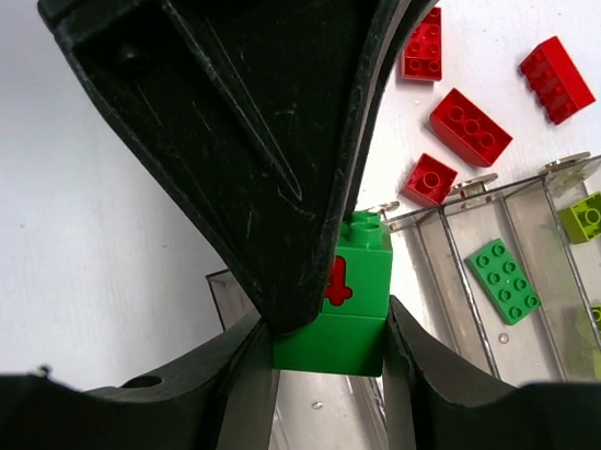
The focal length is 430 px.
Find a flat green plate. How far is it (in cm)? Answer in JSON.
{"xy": [504, 280], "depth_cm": 33.9}
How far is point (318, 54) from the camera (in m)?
0.091
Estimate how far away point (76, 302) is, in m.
0.310
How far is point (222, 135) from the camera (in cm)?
9.6
